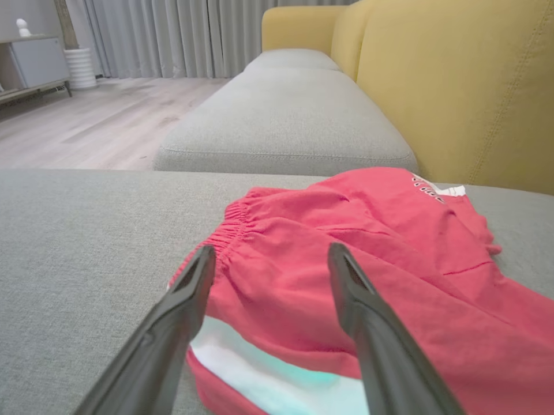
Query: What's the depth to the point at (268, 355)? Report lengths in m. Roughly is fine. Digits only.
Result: 0.14
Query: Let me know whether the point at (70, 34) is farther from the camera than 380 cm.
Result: no
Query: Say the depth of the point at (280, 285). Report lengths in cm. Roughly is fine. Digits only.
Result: 16
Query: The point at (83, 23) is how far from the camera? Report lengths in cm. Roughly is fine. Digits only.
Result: 308
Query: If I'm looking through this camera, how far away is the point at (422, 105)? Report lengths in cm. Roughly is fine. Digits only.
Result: 66
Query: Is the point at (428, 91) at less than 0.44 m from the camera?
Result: no
